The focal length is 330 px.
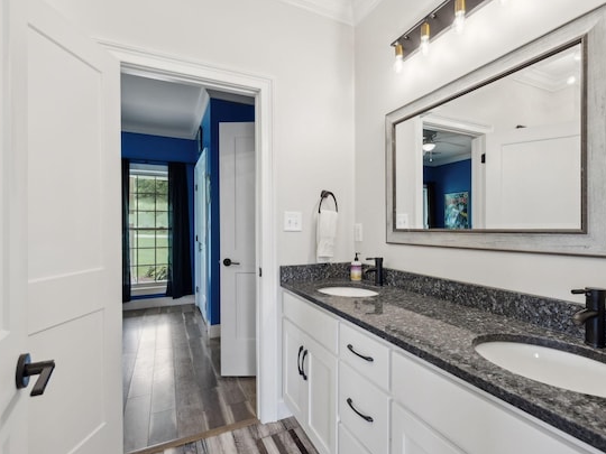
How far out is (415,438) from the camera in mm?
936

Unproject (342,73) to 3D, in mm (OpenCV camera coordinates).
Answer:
(282, -1066, 2249)

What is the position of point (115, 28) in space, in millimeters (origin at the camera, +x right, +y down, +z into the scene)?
(-924, -983, 1685)

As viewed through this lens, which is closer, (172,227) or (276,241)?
(276,241)

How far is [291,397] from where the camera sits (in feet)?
6.19

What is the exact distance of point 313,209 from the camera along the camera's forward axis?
7.04ft

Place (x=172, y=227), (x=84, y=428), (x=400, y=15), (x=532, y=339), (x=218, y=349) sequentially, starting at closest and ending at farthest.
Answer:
1. (x=532, y=339)
2. (x=84, y=428)
3. (x=400, y=15)
4. (x=218, y=349)
5. (x=172, y=227)

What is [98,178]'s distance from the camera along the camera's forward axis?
156 cm

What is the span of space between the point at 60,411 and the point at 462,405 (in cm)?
153

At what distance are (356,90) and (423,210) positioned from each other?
3.52 feet

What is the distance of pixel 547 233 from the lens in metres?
1.09

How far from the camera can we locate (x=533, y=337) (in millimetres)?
978

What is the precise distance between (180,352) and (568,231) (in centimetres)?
318

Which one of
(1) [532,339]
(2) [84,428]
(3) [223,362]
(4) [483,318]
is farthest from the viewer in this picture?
(3) [223,362]

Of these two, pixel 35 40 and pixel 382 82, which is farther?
pixel 382 82

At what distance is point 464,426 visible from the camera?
78cm

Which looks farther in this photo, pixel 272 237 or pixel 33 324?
pixel 272 237

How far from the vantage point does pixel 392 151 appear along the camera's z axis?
191 centimetres

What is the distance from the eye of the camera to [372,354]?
1149 millimetres

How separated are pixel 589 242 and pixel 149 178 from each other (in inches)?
213

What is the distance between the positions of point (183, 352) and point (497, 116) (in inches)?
124

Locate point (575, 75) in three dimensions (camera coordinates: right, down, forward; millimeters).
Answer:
(893, -497, 1012)

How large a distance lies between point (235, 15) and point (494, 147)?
1.62 metres
